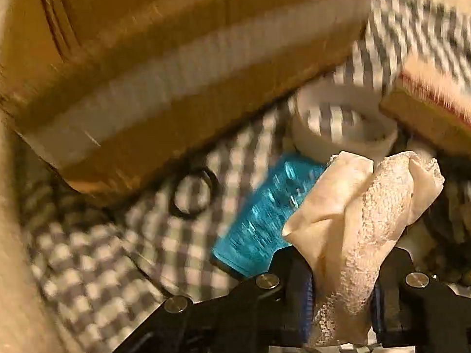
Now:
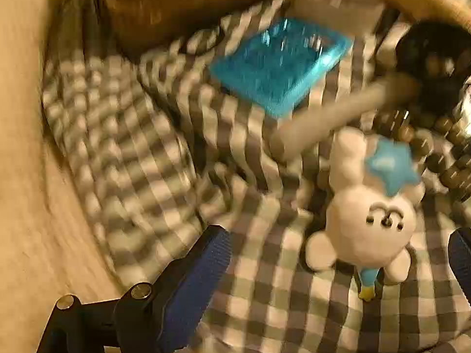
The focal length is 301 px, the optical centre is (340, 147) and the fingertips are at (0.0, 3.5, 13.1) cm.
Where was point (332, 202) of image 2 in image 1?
out of view
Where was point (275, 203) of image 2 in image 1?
out of view
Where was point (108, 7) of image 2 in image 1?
[73, 188]
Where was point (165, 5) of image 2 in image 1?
[140, 167]
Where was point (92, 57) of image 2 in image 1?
[73, 230]
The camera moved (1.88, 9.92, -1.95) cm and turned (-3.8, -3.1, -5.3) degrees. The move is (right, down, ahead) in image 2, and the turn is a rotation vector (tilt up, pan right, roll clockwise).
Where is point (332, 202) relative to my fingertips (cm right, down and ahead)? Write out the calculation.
Same point in image 1: out of view, so can't triangulate
Estimated depth ≈ 13.0 cm
Right of the camera = (x − centre x) × depth / focal length = (332 − 340) × 13.0 / 301 = -0.3 cm
Down from the camera = (y − centre y) × depth / focal length = (202 − 147) × 13.0 / 301 = 2.4 cm
Offset = (right, down, depth) − fingertips = (-0.3, 2.4, 13.0) − (0.0, 3.5, 13.1) = (-0.3, -1.1, -0.1) cm
Between the fingers? maybe
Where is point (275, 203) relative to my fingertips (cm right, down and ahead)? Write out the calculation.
Same point in image 1: out of view, so can't triangulate
Estimated depth ≈ 14.9 cm
Right of the camera ≈ -3.3 cm
Down from the camera ≈ 2.9 cm
Offset = (right, down, depth) − fingertips = (-3.3, 2.9, 14.9) − (0.0, 3.5, 13.1) = (-3.3, -0.6, 1.8) cm
Between the fingers? no
